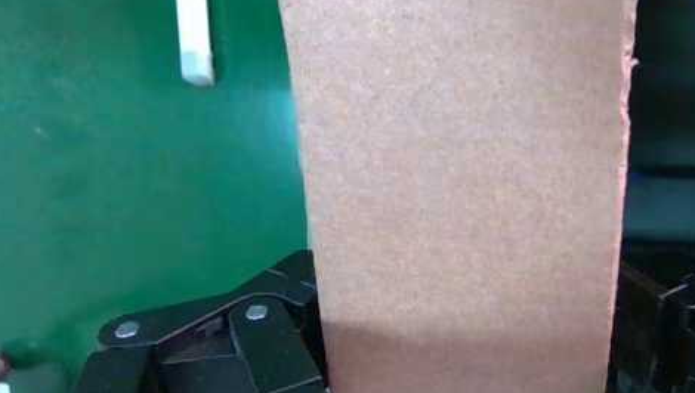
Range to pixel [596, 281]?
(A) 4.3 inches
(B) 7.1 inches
A

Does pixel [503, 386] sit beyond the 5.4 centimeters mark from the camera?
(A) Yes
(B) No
A

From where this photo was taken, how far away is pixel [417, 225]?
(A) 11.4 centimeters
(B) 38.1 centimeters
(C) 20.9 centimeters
A

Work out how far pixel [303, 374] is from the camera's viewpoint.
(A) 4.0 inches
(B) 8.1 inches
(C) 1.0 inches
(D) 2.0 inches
A

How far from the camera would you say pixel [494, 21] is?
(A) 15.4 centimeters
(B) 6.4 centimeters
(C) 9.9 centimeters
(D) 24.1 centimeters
C

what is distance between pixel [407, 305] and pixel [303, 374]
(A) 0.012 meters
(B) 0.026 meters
B

